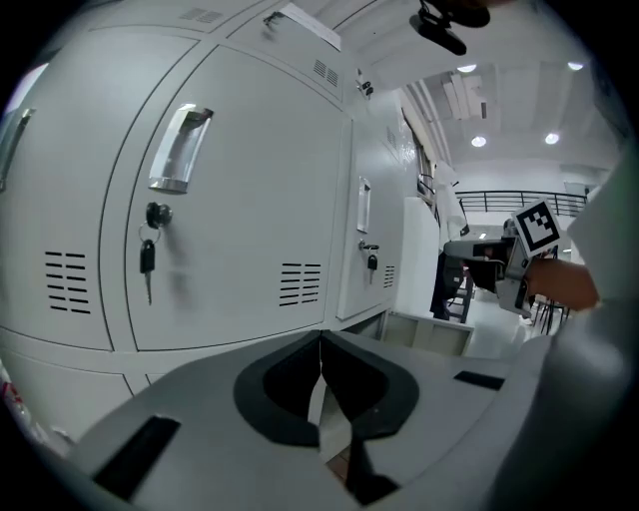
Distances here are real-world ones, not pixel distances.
From the spot at [263, 344] to the spot at [309, 189] it is 20.0cm.
The distance of the spot at [204, 327] from the spot at [276, 221] is about 15.1cm.
The spot at [374, 356] has a depth from the camera of 6.9cm.
The straight-line distance between the spot at [249, 225] and the spot at [445, 195] is 141.4cm.
From the lens, the spot at [276, 221] is about 18.2cm away.
Measured from the camera, the spot at [445, 195] is 94.0cm away.
In terms of distance to the camera, between the spot at [309, 189] and the spot at [204, 327] the larger belongs to the spot at [309, 189].
Of the spot at [249, 225] and the spot at [263, 344], the more distant from the viewpoint is the spot at [249, 225].
